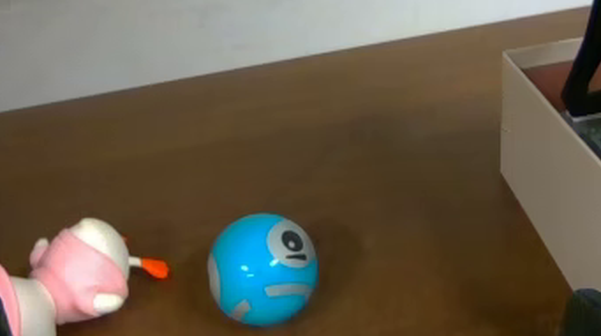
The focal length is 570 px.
Q: hand lined up w/ the blue ball @ [263, 270] to within 5 centimeters?
A: No.
Q: In the direction the gripper is pointing, how far off is the blue ball @ [263, 270], in centimetres?
A: 15.4 centimeters.
